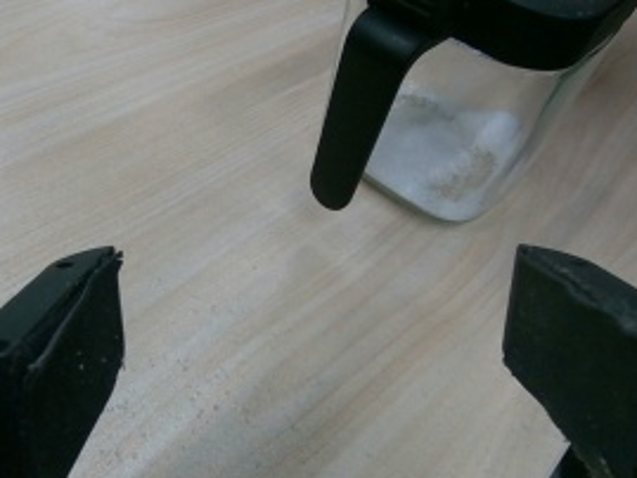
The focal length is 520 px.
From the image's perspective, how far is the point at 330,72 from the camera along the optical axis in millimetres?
247

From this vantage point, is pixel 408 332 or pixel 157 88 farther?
pixel 157 88

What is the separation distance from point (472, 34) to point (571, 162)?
0.12 m

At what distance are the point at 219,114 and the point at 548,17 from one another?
0.425 ft

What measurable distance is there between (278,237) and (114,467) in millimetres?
87

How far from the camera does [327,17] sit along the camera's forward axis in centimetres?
28.1

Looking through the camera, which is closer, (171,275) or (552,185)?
(171,275)

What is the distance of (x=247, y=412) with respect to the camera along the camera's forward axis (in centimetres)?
13.8

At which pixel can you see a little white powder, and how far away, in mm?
[453, 150], 171 mm

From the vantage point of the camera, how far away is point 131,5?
259mm

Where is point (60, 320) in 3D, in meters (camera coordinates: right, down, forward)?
(-0.037, 0.012, 0.070)

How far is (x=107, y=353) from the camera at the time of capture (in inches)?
3.39

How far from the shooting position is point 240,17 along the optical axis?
267 millimetres

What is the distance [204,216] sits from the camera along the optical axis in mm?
179

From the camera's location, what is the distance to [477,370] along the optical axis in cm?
15.9

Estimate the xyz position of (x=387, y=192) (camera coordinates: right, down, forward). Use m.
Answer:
(0.026, -0.018, 0.200)

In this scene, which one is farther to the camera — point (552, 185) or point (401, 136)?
point (552, 185)

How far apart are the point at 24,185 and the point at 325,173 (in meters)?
0.11
